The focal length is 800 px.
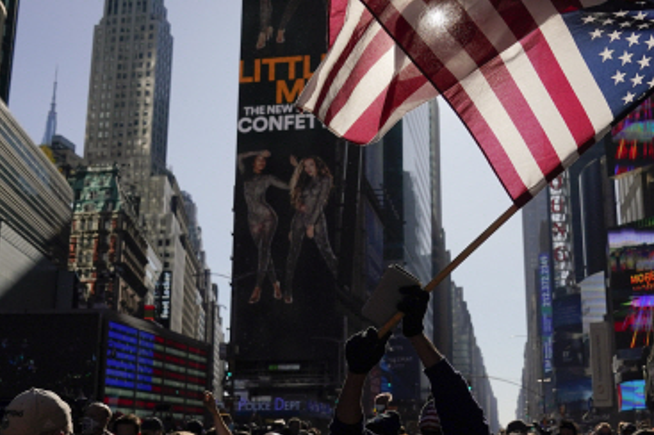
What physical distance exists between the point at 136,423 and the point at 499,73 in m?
5.90

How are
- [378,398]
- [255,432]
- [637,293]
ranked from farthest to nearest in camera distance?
[637,293], [255,432], [378,398]

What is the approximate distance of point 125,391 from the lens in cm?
7751

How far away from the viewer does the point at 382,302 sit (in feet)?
11.8

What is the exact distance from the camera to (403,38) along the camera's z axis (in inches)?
223

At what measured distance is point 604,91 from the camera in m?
5.66

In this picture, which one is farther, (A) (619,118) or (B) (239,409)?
(B) (239,409)

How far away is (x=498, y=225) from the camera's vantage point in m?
4.65

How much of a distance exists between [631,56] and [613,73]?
0.19 m

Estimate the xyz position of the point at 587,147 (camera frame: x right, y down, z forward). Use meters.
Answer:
(1.76, -0.48, 5.39)

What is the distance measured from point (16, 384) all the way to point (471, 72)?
78567 millimetres

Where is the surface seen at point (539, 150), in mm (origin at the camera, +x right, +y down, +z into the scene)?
(1468, -461, 5527)

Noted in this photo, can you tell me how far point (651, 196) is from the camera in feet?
244

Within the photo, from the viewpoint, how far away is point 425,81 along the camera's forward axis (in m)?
6.45

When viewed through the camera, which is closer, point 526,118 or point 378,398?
point 526,118

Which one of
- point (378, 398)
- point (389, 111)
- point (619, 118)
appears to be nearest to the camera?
point (619, 118)

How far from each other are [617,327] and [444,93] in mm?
71268

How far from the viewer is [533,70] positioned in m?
5.77

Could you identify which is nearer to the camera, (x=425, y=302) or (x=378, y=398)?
(x=425, y=302)

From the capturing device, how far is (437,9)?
5752mm

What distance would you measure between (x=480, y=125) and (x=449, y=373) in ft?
8.21

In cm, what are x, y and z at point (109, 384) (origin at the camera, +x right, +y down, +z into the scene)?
(-2029, 1563, 7568)

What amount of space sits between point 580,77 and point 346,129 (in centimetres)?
184
